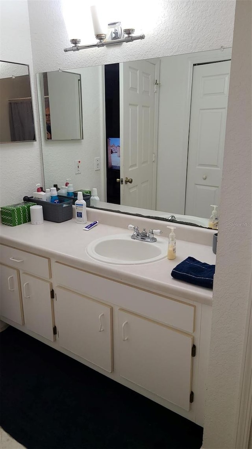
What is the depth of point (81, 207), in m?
2.127
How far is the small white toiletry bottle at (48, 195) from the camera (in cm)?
228.3
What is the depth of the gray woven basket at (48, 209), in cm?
219.3
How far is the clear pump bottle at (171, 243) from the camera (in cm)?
158.5
